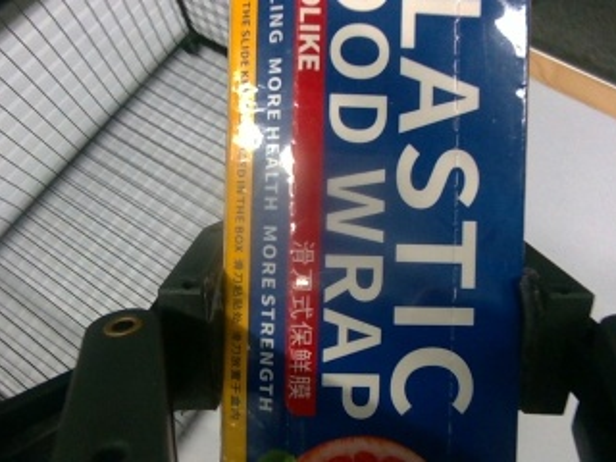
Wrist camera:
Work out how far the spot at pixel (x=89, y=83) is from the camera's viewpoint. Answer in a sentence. From where the picture was taken, the spot at pixel (x=89, y=83) is about 12.6 in away.
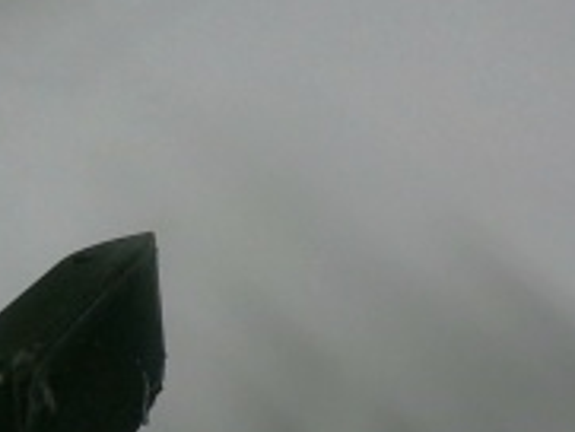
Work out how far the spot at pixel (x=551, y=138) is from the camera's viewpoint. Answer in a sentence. From where the picture was taken, the spot at pixel (x=551, y=138) is about 8.6 in away.
